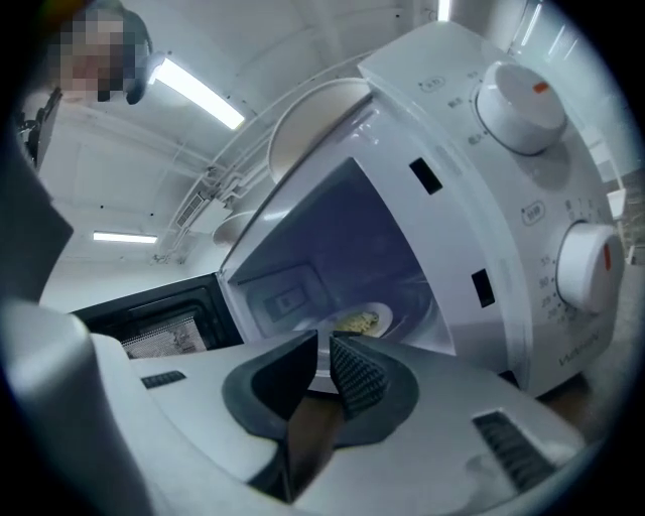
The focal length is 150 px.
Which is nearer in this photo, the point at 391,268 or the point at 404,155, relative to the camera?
the point at 404,155

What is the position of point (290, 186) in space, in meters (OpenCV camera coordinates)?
(-0.031, -0.063, 0.132)

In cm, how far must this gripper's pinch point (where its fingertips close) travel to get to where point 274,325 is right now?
23.9

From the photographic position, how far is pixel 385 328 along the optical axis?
0.16m

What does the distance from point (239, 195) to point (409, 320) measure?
9.338ft

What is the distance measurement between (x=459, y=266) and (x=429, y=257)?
0.063ft

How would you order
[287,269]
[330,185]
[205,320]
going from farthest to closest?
1. [287,269]
2. [205,320]
3. [330,185]

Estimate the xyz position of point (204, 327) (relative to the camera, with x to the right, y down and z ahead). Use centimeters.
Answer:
(-20.3, 12.1, 20.4)

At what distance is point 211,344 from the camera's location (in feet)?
0.66

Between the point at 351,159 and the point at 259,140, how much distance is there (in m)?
2.75

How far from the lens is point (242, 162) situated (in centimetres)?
207.8

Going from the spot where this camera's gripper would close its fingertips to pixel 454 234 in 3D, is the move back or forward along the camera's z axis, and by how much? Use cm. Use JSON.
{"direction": "back", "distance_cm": 3.3}

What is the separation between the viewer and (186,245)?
10.075 feet

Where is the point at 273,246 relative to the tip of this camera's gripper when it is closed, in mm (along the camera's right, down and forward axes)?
(-62, -65, 94)

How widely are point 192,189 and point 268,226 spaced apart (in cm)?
278.6

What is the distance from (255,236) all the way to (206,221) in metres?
3.18

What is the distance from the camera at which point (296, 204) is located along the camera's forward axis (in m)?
0.13

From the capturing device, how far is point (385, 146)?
84 mm

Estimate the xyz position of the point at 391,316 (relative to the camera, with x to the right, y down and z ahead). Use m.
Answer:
(0.084, 0.077, 0.174)

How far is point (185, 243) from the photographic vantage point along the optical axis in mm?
3016

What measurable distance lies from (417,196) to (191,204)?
314.2 cm

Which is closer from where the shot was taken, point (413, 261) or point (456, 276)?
point (456, 276)

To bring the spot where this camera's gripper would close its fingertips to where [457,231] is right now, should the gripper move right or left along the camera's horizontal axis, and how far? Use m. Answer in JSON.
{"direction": "right", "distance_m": 0.085}

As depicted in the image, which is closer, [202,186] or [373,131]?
[373,131]

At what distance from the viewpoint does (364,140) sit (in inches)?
3.57

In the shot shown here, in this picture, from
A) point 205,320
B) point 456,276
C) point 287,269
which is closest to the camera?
point 456,276

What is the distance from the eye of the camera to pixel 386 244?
1.118ft
